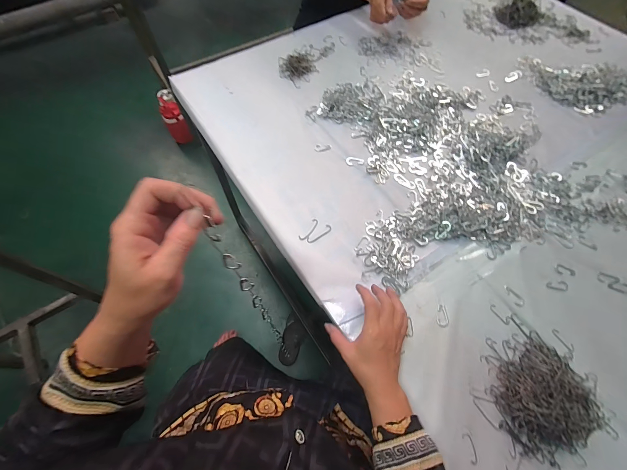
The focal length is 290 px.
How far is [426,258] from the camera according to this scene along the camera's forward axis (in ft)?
1.749

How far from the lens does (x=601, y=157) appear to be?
0.656 m

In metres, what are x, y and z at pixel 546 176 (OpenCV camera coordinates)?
(0.500, -0.127, 0.623)

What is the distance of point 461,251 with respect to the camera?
1.771 ft

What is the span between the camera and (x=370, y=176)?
61.3 cm

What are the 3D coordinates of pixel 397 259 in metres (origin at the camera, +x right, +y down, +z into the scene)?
(0.148, 0.043, 0.513)

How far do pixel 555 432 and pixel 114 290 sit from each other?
0.549m

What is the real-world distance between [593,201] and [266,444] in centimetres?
74.0

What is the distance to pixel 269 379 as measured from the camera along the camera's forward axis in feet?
1.776

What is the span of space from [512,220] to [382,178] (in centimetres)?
25.2

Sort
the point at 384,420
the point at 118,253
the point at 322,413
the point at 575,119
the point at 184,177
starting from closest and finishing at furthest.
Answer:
the point at 118,253
the point at 384,420
the point at 322,413
the point at 575,119
the point at 184,177

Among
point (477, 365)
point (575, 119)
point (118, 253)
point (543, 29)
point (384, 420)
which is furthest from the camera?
point (543, 29)

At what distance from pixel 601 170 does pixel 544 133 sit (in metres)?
0.143

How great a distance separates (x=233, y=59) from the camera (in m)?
0.789

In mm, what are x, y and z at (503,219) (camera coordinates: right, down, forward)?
(355, -29, 545)

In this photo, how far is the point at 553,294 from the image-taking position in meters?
0.512

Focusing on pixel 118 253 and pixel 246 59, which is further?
pixel 246 59

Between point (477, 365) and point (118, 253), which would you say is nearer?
point (118, 253)

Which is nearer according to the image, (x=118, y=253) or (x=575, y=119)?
(x=118, y=253)

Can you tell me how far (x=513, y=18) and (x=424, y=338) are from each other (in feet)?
3.347

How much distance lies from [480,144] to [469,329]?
39.4 centimetres

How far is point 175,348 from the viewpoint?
1110mm

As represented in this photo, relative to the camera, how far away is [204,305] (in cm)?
120.4
